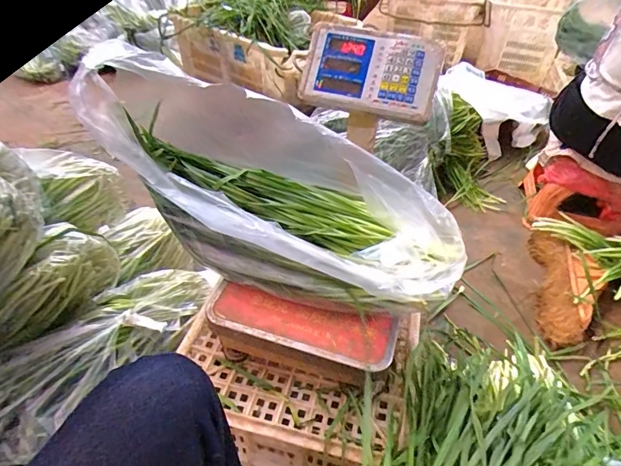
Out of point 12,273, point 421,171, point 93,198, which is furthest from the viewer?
point 421,171

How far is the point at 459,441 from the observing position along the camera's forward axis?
530 millimetres

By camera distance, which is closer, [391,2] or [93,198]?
[93,198]

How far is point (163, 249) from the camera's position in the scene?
891mm

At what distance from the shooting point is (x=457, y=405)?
57.6 cm

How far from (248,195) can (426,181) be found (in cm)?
66.0

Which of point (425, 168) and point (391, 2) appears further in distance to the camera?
point (391, 2)

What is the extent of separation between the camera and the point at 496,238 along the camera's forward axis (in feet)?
3.785

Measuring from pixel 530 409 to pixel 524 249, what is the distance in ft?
2.205

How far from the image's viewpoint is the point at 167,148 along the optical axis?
658mm

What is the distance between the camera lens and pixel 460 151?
4.321 feet

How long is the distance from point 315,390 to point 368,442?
4.39 inches

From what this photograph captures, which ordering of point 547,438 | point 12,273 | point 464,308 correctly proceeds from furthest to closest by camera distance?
point 464,308 → point 12,273 → point 547,438

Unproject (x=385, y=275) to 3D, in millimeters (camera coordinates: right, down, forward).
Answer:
(94, 54, 507)

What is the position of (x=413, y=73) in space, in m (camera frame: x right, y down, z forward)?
(0.176, -0.273, 0.691)

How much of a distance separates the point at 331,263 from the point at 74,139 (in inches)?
44.14

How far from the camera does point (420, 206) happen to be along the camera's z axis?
1.647 ft

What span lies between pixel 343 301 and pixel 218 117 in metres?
0.338

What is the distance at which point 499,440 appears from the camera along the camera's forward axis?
52.5 cm

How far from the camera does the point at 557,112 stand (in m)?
1.076

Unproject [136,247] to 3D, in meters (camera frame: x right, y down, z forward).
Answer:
(-0.368, 0.030, 0.849)

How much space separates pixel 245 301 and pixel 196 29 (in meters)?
0.948
